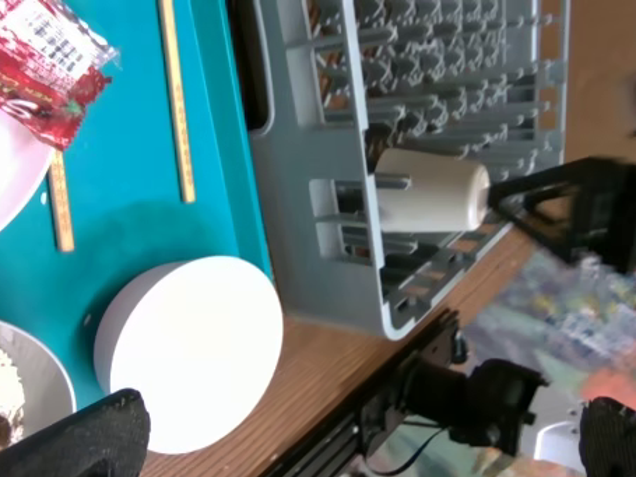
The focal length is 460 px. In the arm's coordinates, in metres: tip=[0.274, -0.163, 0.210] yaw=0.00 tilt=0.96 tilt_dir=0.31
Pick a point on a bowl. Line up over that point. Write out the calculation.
Bowl: pixel (192, 322)
Going straight down, the gripper lands at: (6, 263)
Gap right in the image ~ 0.092 m
Gap up in the image ~ -0.055 m
Image right, in the arm's axes = (cos(yaw), sin(yaw)) = (cos(0.00), sin(0.00)) = (1.000, 0.000)
Image up, in the arm's axes = (-sin(yaw), cos(yaw)) = (0.000, 1.000)
Move = gap right * image right + gap up * image up = 0.092 * (1.000, 0.000) + (-0.055) * (0.000, 1.000) = (0.092, -0.055) m
Target = tip + move = (0.274, -0.163) + (0.092, -0.055) = (0.366, -0.218) m
Length of the move = sqrt(0.092**2 + (-0.055)**2) = 0.107 m
Lined up before the move (within 0.02 m)? 0.107 >= 0.02, so no
